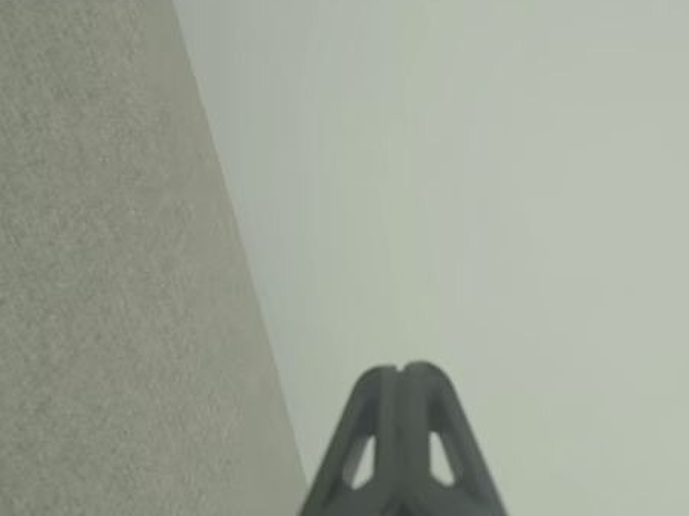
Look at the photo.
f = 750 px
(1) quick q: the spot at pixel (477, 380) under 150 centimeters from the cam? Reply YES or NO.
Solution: YES
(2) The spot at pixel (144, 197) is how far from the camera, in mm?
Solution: I'd say 328 millimeters.
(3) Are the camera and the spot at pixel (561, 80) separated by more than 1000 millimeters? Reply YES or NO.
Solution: NO
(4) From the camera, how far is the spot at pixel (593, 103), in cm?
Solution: Roughly 59.8 centimeters from the viewpoint.
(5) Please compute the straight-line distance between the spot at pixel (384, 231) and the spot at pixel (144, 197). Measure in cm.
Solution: They're about 36.8 centimeters apart.
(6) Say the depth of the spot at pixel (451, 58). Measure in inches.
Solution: I'd estimate 23.6 inches.
